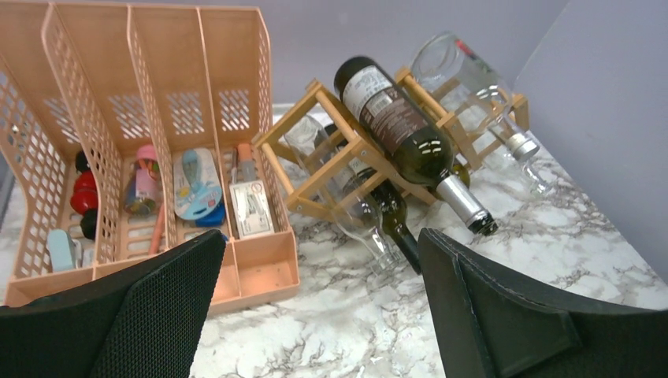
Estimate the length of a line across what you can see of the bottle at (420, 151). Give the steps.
True size ~ 29.5 cm
Endpoints: (340, 68), (496, 230)
Apparent size = sqrt((496 - 340)**2 + (230 - 68)**2) = 225 px
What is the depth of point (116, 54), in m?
0.460
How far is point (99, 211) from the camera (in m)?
0.446
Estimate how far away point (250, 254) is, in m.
0.496
